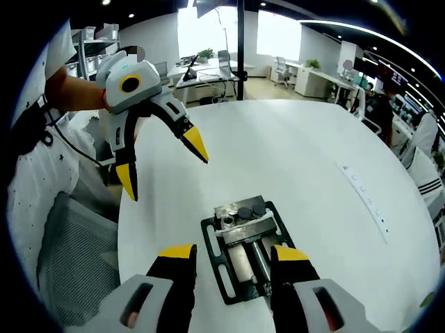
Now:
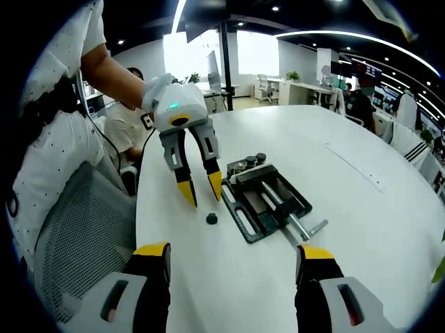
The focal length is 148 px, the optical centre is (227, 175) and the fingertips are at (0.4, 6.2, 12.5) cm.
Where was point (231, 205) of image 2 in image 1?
[213, 256]
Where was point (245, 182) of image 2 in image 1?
[232, 244]
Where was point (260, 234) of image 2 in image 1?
[239, 298]
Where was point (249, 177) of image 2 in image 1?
[238, 238]
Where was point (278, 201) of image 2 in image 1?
[265, 272]
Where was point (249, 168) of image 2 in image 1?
[241, 223]
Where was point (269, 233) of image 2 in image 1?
[250, 298]
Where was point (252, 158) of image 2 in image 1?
[246, 213]
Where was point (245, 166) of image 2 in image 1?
[234, 220]
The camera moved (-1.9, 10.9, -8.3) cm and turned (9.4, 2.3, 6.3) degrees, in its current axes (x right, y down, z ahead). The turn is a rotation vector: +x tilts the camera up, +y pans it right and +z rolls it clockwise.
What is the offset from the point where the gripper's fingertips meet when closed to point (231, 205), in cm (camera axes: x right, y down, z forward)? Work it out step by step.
Match in image 1: (213, 256)
Lens distortion: too large to triangulate
Depth by eye ≈ 25.8 cm
Right of the camera ≈ 0.6 cm
Down from the camera ≈ 5.4 cm
Offset = (right, down, depth) − fingertips = (0.6, 5.4, 25.8) − (0.4, 6.2, 12.5) = (0.2, -0.8, 13.3) cm
Is that point where the fingertips would close? no
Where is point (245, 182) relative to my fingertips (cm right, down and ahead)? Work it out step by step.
Match in image 1: (232, 244)
Lens distortion: small
With the camera's turn undone = (232, 244) rotated by (-9.4, -2.3, -6.3) degrees = (236, 275)
Disparity in y = 275 − 182 = 93 px
Pixels from centre = 275 − 175 = 100 px
Depth = (focal length × move down − pixels from centre × move ahead) ÷ disparity = (148 × 10.9 − 100 × (-8.3)) ÷ 93 = (1613.2 − (-830)) ÷ 93 = 2443.2 ÷ 93 = 26.3 cm
Right of the camera ≈ 3.2 cm
Down from the camera ≈ 1.4 cm
Offset = (right, down, depth) − fingertips = (3.2, 1.4, 26.3) − (0.4, 6.2, 12.5) = (2.8, -4.8, 13.8) cm
Is that point where the fingertips would close? no
